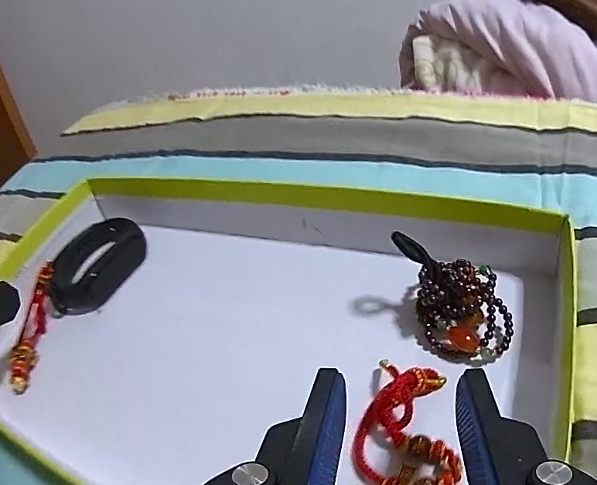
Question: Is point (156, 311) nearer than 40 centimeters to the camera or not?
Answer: yes

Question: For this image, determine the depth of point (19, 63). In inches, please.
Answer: Its depth is about 44.6 inches.

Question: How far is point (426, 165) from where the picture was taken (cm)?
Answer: 26.4 centimeters, roughly.

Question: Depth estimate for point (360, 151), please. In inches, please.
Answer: Somewhere near 11.4 inches.

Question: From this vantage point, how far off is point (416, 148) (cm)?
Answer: Estimated at 27.9 centimeters.

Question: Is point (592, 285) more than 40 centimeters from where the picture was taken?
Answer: no

